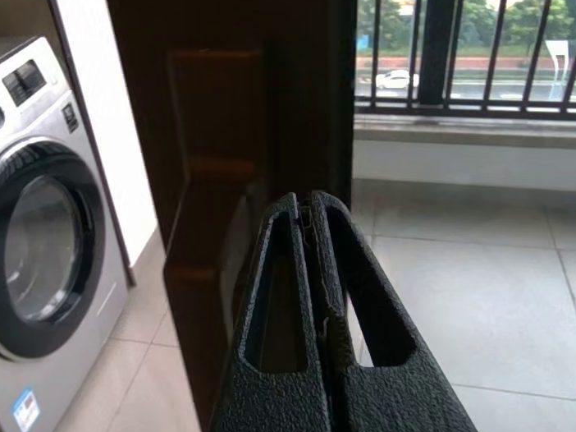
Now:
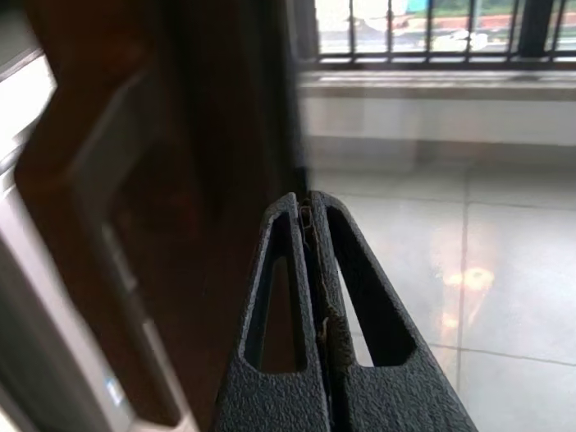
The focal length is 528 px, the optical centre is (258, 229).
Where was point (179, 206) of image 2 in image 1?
moved
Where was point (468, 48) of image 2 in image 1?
[374, 93]
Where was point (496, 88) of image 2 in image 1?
[399, 131]
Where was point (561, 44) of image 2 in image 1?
[454, 93]
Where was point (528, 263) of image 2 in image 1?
[424, 292]
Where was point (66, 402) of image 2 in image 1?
out of view
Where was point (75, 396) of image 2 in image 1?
out of view
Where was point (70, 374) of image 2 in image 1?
out of view
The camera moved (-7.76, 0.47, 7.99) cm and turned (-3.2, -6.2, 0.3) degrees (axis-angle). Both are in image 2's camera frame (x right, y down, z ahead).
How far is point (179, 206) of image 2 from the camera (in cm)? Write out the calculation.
Same point in image 1: it moved, so can't triangulate
Depth ≈ 18.8 cm
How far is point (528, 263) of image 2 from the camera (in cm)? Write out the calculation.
Same point in image 1: (424, 292)
Lens distortion: small
Without the rotation = (424, 292) rotated by (3.2, 6.2, -0.3) degrees = (488, 263)
Shift in x = 488 − 528 = -40 px
Pixels from centre = 488 − 258 = 230 px
Depth = (focal length × move right − pixels from centre × move ahead) / shift = (528 × (-7.76) − 230 × 7.99) / (-40) = (-4097.28 − 1837.7) / (-40) = -5934.98 / (-40) = 148.4 cm
